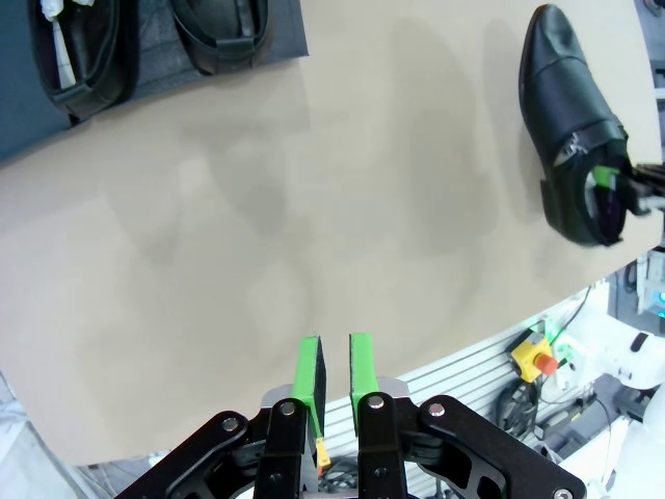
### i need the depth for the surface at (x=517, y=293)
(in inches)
I'd say 20.1 in.

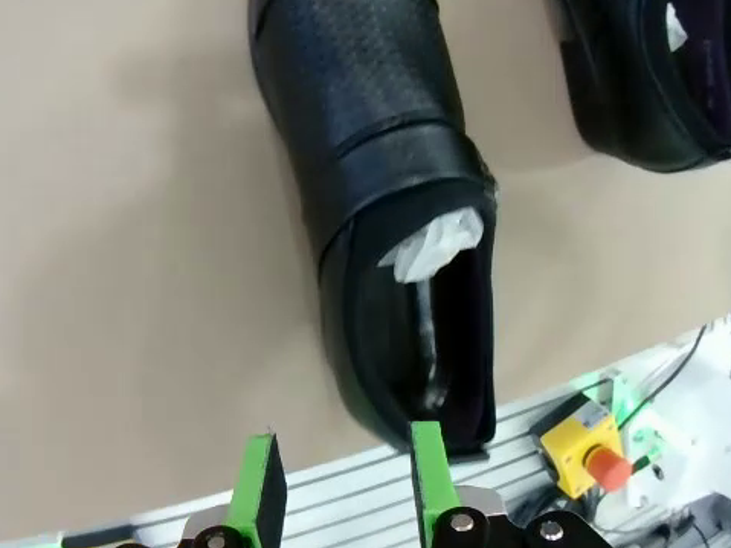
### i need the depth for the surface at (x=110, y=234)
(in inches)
I'd say 9.5 in.

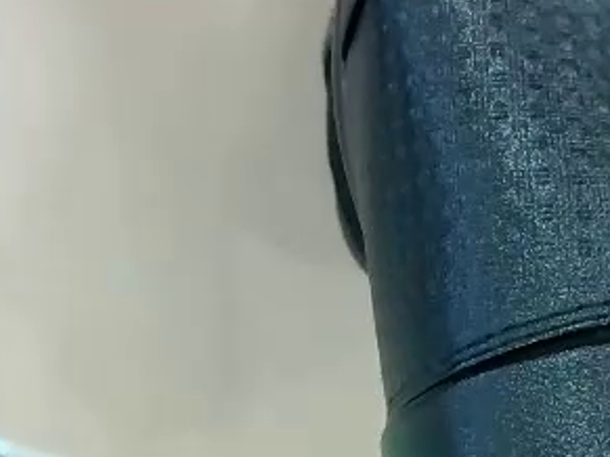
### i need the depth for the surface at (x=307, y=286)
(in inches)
I'd say 16.2 in.

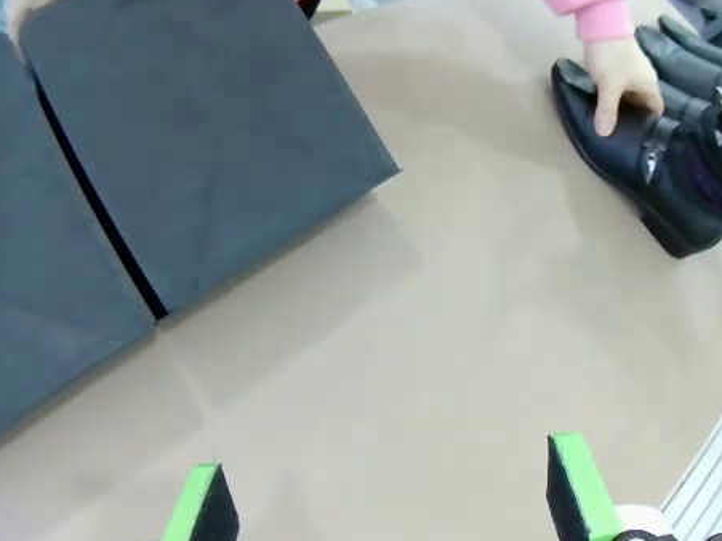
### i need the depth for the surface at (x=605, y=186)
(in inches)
I'd say 23.9 in.

